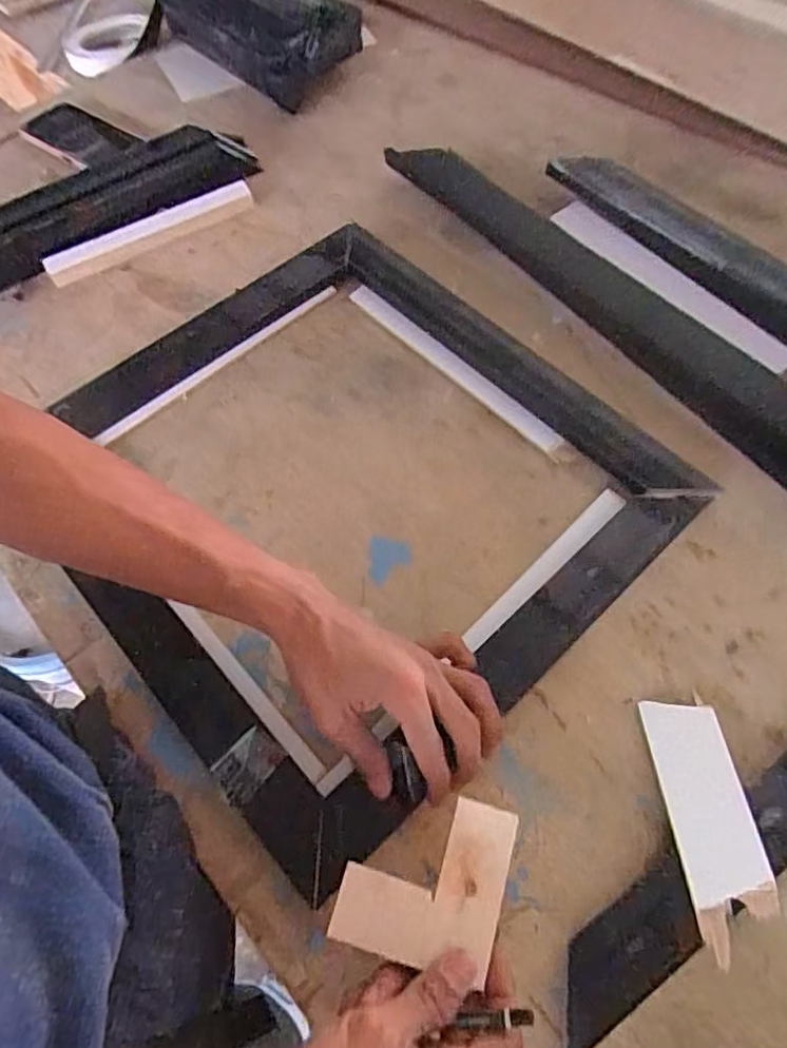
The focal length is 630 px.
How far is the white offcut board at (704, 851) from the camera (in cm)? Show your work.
Endpoints: (654, 701), (728, 968)
True size ≈ 17.8 cm
Size in the image = sqrt((728 - 654)^2 + (968 - 701)^2) = 277 px
Depth = focal length * true size / size in the image = 630 * 17.8 / 277 = 40.5 cm
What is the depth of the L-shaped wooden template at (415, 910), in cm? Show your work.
Endpoints: (461, 796), (406, 967)
True size ≈ 10.4 cm
Size in the image = sqrt((461 - 406)^2 + (967 - 796)^2) = 180 px
Depth = focal length * true size / size in the image = 630 * 10.4 / 180 = 36.4 cm
